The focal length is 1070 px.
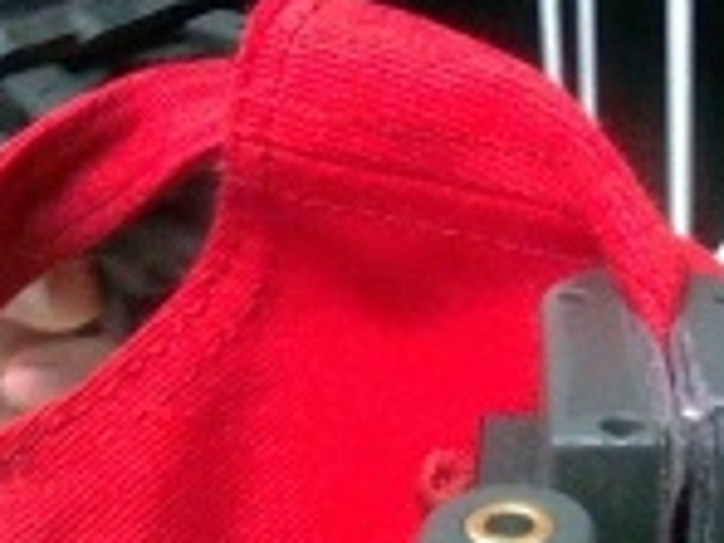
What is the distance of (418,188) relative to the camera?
0.471 ft

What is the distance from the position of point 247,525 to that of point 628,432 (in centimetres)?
8.7

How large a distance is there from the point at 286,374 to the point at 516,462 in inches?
2.84

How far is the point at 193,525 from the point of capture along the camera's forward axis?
152 millimetres

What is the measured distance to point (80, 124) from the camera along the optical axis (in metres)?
0.16

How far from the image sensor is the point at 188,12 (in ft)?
0.76

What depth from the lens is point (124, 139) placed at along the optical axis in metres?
0.17

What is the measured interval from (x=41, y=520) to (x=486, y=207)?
0.07 metres

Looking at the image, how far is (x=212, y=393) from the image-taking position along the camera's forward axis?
0.15 m

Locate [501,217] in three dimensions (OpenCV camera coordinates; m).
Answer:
(0.019, -0.007, 0.142)

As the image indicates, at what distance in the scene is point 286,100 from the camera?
0.14 meters

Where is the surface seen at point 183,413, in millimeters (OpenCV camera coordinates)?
(-24, 20, 152)

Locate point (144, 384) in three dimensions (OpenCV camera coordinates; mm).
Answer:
(-29, 15, 150)

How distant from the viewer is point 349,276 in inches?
6.06

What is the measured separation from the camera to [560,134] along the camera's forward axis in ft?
0.43
